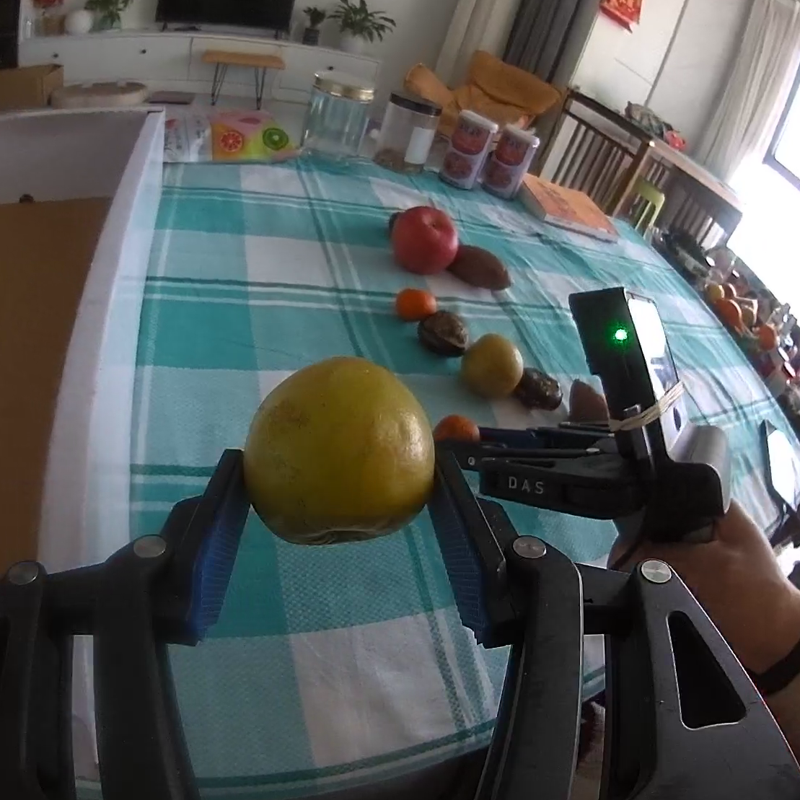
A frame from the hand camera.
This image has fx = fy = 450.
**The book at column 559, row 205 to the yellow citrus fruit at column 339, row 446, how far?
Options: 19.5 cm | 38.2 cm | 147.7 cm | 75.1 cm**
75.1 cm

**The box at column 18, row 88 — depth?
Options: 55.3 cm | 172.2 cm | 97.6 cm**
172.2 cm

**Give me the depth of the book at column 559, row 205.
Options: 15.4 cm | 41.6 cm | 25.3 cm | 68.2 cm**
68.2 cm

